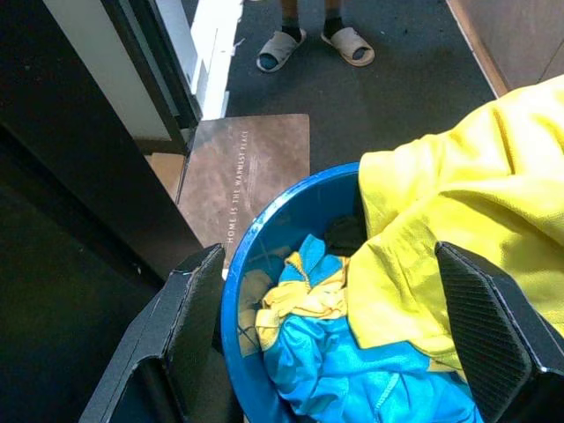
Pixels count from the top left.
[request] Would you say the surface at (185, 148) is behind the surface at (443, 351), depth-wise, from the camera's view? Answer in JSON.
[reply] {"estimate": true}
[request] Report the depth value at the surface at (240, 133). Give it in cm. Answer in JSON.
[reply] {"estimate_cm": 113.8}
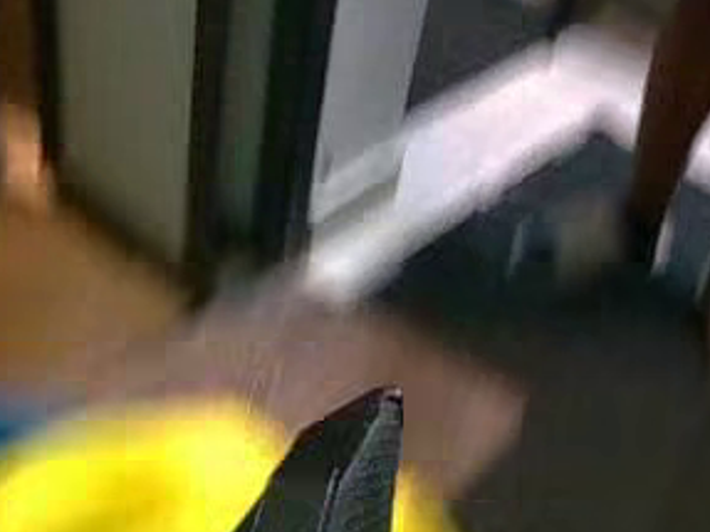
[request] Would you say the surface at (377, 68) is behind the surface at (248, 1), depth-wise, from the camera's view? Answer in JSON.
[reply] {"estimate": true}
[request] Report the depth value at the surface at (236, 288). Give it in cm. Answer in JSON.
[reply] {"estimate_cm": 124.4}
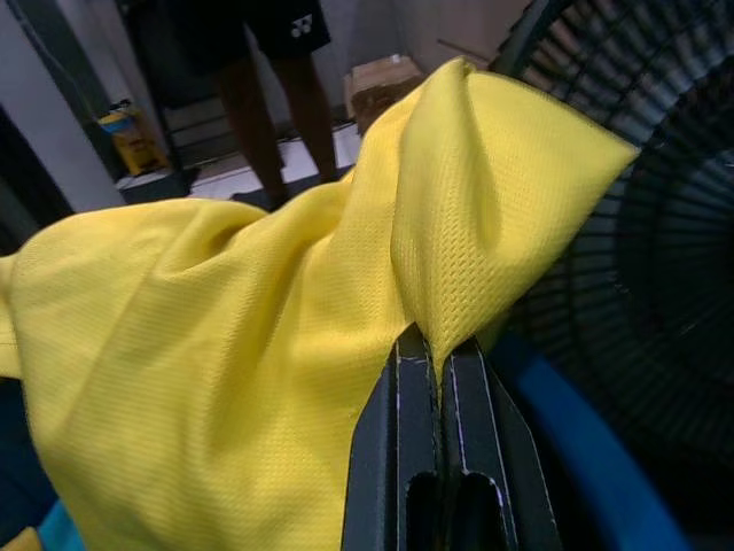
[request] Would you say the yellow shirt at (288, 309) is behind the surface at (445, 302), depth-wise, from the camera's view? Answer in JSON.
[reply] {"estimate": true}
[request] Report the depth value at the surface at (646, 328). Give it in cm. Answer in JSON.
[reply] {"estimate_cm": 24.3}
